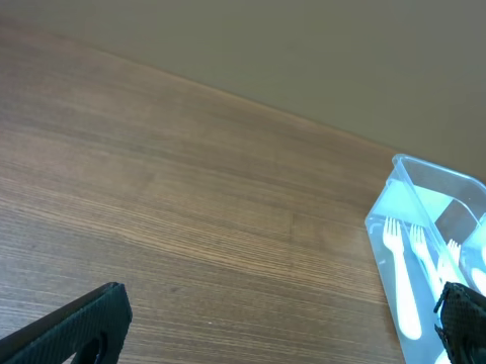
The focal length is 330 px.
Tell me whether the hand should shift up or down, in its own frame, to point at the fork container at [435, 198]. The gripper should go down.
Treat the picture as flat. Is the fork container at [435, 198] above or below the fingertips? In the picture, the fork container at [435, 198] is above the fingertips.
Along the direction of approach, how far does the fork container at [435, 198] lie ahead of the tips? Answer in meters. About 0.293m, forward only.
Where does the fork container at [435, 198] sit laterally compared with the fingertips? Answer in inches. Looks like 7.4in to the right.
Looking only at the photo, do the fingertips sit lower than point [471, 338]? No.
